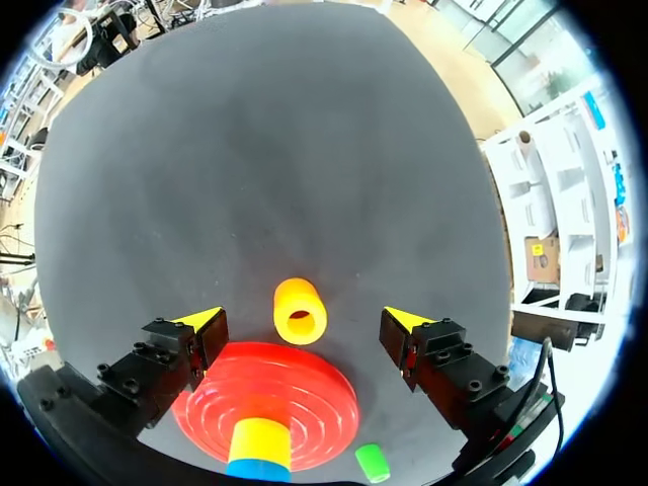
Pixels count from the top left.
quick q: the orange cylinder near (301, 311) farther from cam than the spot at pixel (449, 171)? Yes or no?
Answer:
No.
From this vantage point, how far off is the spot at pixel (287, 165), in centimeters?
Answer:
16cm.
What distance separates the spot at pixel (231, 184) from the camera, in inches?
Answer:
6in.
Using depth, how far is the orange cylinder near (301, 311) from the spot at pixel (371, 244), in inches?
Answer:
3in.
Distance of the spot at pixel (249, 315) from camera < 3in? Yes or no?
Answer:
No.
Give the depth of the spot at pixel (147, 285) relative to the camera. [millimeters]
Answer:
141mm.
